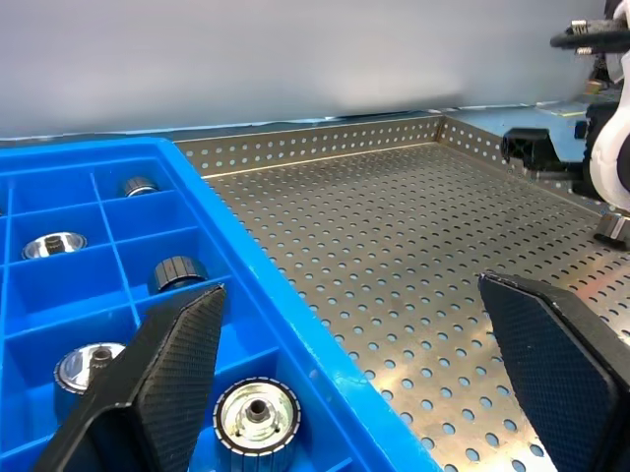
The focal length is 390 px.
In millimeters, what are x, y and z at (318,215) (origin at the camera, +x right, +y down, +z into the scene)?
(3, -23, 374)

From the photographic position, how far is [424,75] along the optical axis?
2.122ft

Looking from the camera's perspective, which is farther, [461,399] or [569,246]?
[569,246]

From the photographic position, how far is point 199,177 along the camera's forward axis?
0.929 ft

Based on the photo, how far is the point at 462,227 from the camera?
39.2cm

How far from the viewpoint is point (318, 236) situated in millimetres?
344

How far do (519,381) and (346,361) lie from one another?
77 millimetres

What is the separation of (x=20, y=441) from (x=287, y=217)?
9.90 inches

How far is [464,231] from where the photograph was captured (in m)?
0.384

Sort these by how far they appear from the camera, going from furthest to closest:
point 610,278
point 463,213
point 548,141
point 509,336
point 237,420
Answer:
point 463,213
point 610,278
point 548,141
point 237,420
point 509,336

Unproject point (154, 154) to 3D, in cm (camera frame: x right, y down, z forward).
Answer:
(-13.7, -7.2, 32.8)

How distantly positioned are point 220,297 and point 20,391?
0.440ft

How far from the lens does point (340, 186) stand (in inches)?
17.12

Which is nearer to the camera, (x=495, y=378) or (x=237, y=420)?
(x=237, y=420)

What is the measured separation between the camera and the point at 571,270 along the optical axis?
349mm

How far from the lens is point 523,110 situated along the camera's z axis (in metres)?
0.798

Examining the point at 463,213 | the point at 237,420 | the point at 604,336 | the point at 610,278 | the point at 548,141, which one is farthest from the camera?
the point at 463,213

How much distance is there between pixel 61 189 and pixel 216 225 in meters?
0.153

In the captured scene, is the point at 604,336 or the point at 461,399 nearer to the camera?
the point at 604,336

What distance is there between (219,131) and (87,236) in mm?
252

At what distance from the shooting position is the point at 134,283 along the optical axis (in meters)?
0.245

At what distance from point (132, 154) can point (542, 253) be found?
38.3cm

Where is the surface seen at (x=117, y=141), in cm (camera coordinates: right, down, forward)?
(-16.3, -8.1, 31.5)
